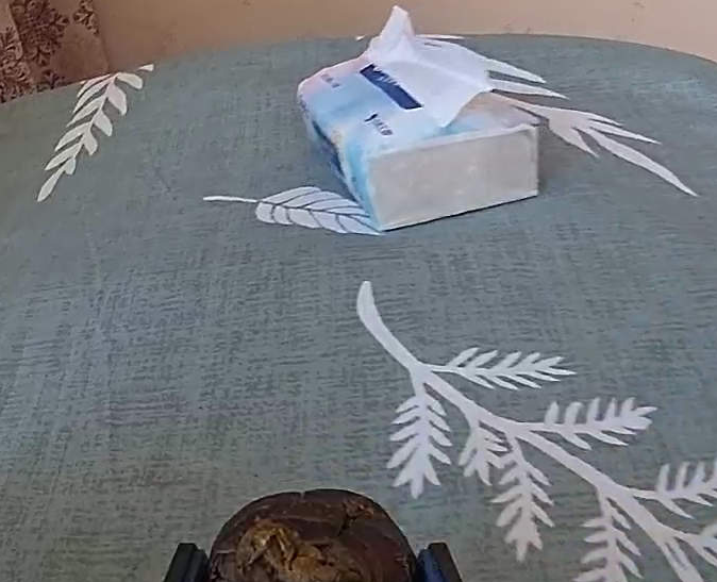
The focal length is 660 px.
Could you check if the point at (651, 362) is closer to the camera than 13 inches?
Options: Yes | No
Yes
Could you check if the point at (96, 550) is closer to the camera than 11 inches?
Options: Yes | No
Yes
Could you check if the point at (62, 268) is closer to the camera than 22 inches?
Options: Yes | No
Yes
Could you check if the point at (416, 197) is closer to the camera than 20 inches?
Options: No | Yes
Yes
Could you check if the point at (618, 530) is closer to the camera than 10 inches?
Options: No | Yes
Yes
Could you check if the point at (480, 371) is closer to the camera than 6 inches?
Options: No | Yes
No
